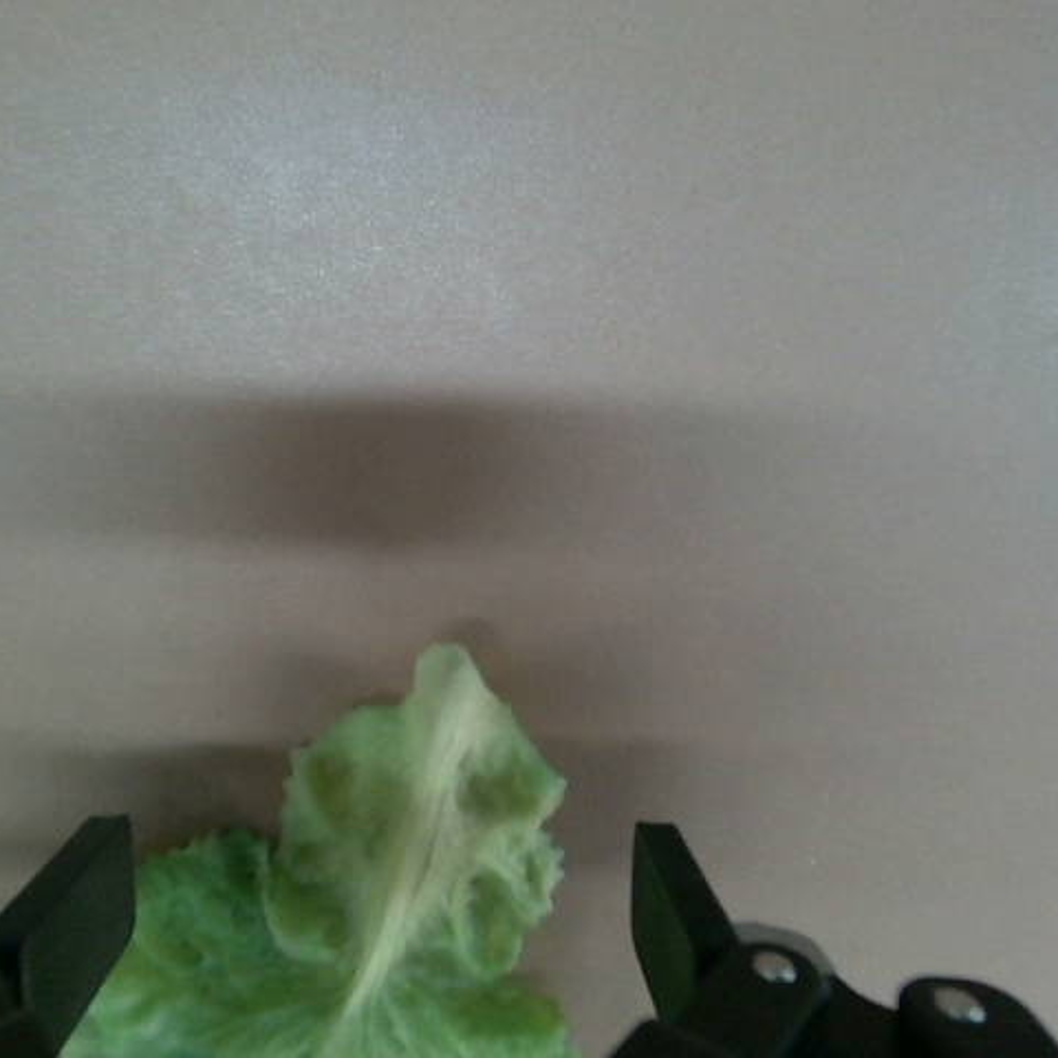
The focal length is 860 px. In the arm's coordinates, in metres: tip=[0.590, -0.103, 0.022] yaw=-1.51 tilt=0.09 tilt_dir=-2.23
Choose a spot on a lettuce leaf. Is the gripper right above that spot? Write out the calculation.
Lettuce leaf: pixel (397, 904)
Where the gripper would land: (389, 812)
Error right in the image ≈ 0.002 m
Error up in the image ≈ -0.022 m
Image right, in the arm's axes = (cos(yaw), sin(yaw)) = (cos(-1.51), sin(-1.51)) = (0.061, -0.998)
Image up, in the arm's axes = (-sin(yaw), cos(yaw)) = (0.998, 0.061)
Move = error right × image right + error up × image up = 0.002 × (0.061, -0.998) + (-0.022) × (0.998, 0.061) = (-0.022, -0.003) m
Goal = tip + move = (0.590, -0.103) + (-0.022, -0.003) = (0.568, -0.106) m
Distance to move = √((-0.022)² + (-0.003)²) = 0.022 m
Lined up (within 0.02 m)? 0.022 ≥ 0.02, so no
